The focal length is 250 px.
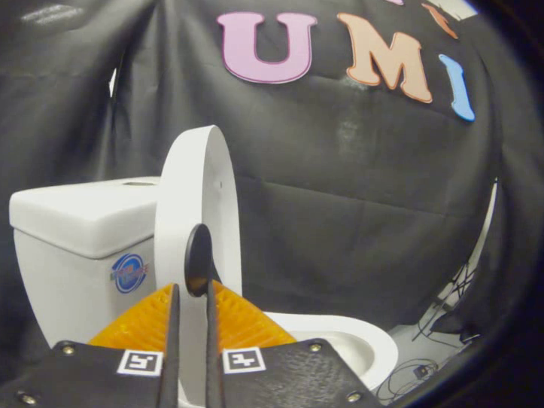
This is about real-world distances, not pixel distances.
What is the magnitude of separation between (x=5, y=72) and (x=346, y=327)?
1003mm

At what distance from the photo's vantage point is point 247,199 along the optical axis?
0.72 meters

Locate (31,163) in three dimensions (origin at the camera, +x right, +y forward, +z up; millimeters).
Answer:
(-479, 319, 93)

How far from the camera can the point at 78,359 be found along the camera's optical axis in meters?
0.05

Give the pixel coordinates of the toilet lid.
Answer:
(196, 190)

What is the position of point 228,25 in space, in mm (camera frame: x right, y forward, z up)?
(-87, 623, 693)

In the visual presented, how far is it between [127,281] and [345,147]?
2.237 ft

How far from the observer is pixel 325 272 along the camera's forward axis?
760 mm

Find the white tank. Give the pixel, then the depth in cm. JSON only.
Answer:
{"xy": [83, 242], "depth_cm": 12.8}

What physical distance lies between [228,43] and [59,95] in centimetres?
56.2

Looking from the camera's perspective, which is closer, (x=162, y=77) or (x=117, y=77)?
(x=117, y=77)

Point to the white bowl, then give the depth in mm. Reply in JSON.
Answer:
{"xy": [354, 348], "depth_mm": 442}

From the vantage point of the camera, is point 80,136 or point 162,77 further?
point 162,77

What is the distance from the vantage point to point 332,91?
0.67 m

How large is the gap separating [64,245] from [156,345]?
122 mm

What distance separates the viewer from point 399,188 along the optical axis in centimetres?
71.7

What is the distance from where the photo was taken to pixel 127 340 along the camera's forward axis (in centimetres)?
7.1

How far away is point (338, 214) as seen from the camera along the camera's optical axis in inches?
28.59

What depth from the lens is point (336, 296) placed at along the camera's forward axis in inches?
30.59

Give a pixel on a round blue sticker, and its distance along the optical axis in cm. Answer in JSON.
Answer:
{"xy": [129, 272], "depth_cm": 17.1}

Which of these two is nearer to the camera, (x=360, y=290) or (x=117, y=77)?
(x=117, y=77)
